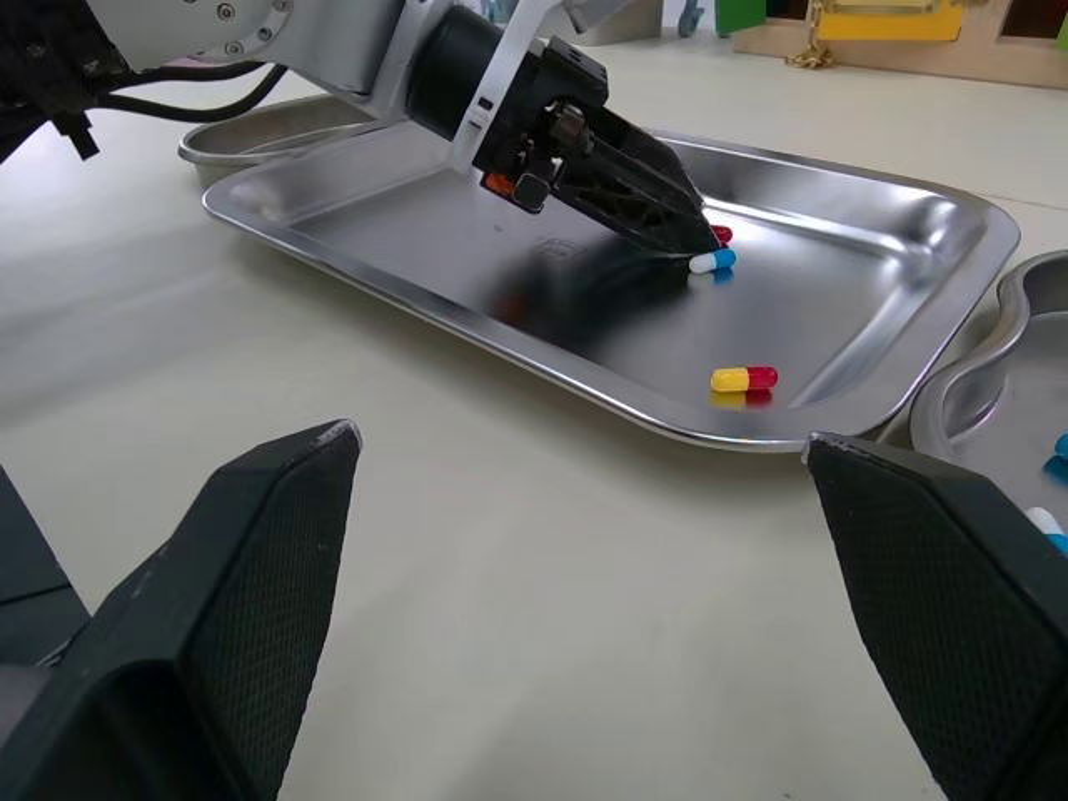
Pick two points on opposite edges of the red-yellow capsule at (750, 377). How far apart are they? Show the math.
True span ≈ 2.1 cm
Opposite edges: (711, 381), (776, 376)
Apparent span = √((776 − 711)² + (381 − 376)²) = 65 px
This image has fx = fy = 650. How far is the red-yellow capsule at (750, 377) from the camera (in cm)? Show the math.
Depth = focal length × true span / apparent span = 650 × 2.1 / 65 = 21.0 cm
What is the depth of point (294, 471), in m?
0.076
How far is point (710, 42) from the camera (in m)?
0.701
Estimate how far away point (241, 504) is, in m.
0.068
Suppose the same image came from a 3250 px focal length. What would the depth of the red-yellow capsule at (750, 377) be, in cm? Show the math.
Depth = focal length × true span / apparent span = 3250 × 2.1 / 65 = 105.0 cm
